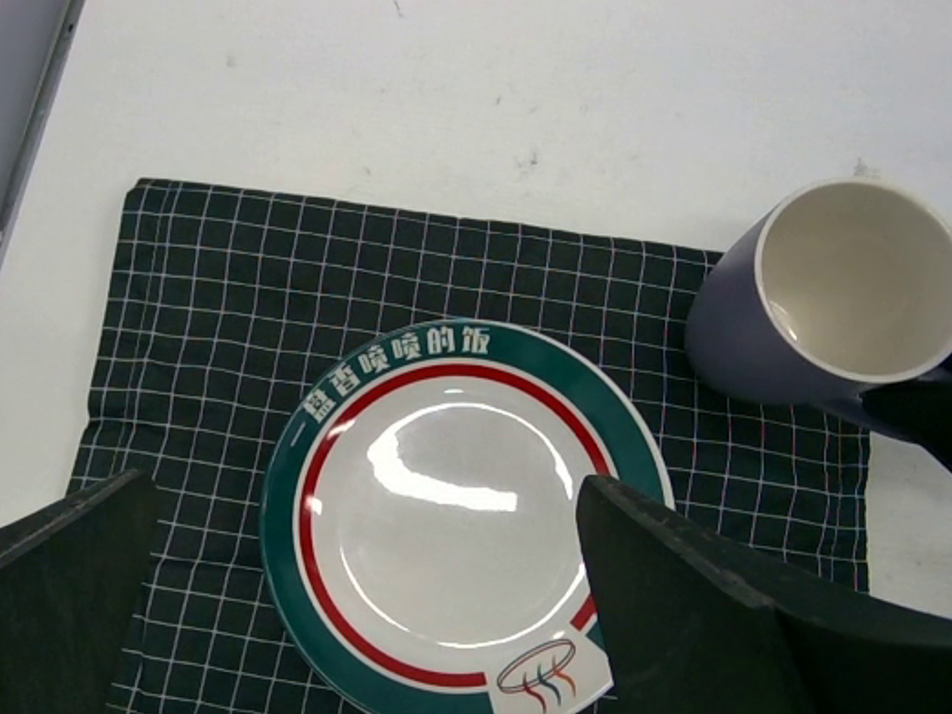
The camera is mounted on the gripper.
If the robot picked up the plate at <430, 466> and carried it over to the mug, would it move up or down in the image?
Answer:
Up
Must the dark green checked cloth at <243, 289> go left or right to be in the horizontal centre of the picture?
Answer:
Right
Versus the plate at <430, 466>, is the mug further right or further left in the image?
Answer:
Right
